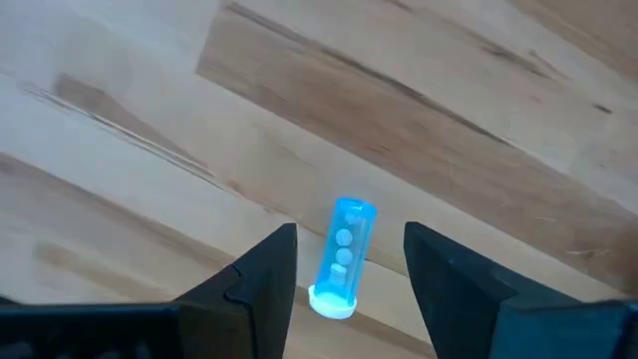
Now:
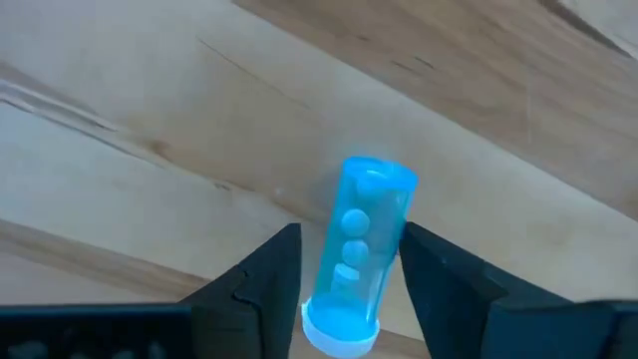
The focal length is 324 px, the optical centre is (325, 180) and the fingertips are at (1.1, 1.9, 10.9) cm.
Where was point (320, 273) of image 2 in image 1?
[322, 269]
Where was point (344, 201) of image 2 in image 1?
[336, 223]
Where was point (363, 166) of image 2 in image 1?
[346, 203]
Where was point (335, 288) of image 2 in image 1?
[332, 278]
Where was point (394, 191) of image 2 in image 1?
[365, 219]
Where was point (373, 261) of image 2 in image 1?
[353, 262]
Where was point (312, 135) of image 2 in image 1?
[320, 184]
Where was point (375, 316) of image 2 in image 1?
[354, 295]
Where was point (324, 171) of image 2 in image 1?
[326, 205]
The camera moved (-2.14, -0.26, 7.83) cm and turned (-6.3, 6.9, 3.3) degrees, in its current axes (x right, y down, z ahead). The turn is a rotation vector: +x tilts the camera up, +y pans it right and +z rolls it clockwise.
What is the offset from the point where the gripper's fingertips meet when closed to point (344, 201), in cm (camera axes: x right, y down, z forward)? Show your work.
Match in image 1: (336, 223)
Lens distortion: small
Corrected for the turn = (336, 223) rotated by (6.3, -6.9, -3.3) degrees = (298, 188)
Shift in x = 298 - 344 = -46 px
Pixels from centre = 298 - 325 = -27 px
Depth = (focal length · move right - pixels from centre · move ahead) / shift = (324 · (-2.14) - (-27) · 7.83) / (-46) = (-693.36 - (-211.41)) / (-46) = -481.95 / (-46) = 10.5 cm
Right of the camera = (x - centre x) · depth / focal length = (344 - 325) · 10.5 / 324 = 0.6 cm
Down from the camera = (y - centre y) · depth / focal length = (201 - 180) · 10.5 / 324 = 0.7 cm
Offset = (right, down, depth) - fingertips = (0.6, 0.7, 10.5) - (1.1, 1.9, 10.9) = (-0.5, -1.2, -0.4) cm
Is that point where the fingertips would close? maybe
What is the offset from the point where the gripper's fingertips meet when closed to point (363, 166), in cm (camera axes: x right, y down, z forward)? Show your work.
Match in image 1: (346, 203)
Lens distortion: small
Corrected for the turn = (346, 203) rotated by (6.3, -6.9, -3.3) degrees = (307, 167)
Shift in x = 307 - 363 = -56 px
Pixels from centre = 307 - 325 = -18 px
Depth = (focal length · move right - pixels from centre · move ahead) / shift = (324 · (-2.14) - (-18) · 7.83) / (-56) = (-693.36 - (-140.94)) / (-56) = -552.42 / (-56) = 9.9 cm
Right of the camera = (x - centre x) · depth / focal length = (363 - 325) · 9.9 / 324 = 1.2 cm
Down from the camera = (y - centre y) · depth / focal length = (166 - 180) · 9.9 / 324 = -0.4 cm
Offset = (right, down, depth) - fingertips = (1.2, -0.4, 9.9) - (1.1, 1.9, 10.9) = (0.1, -2.3, -1.0) cm
Is that point where the fingertips would close? no
